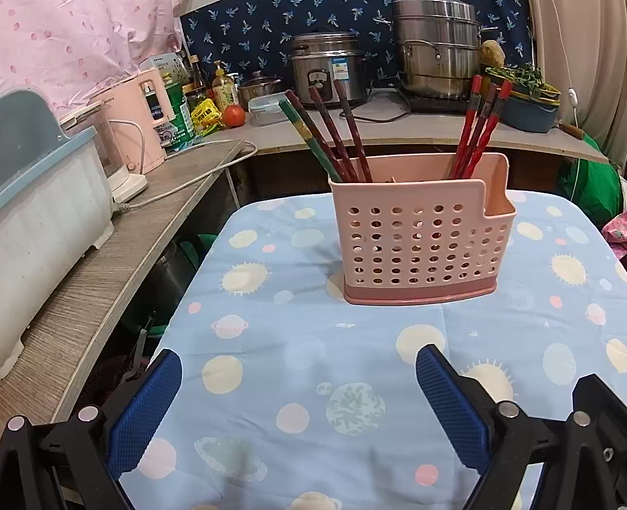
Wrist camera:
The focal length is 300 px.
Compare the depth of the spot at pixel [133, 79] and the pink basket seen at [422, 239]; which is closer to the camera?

The pink basket seen at [422, 239].

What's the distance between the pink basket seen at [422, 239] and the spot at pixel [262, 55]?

Roughly 1.163 m.

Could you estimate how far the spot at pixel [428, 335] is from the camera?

Roughly 0.284 m.

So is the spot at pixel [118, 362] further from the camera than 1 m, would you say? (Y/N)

N.

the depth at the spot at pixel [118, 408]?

Roughly 0.064 m.

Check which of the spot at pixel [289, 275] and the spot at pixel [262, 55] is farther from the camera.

The spot at pixel [262, 55].

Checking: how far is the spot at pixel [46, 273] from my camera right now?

Roughly 0.279 m.

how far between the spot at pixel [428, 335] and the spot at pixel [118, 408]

Roughly 0.284 m.

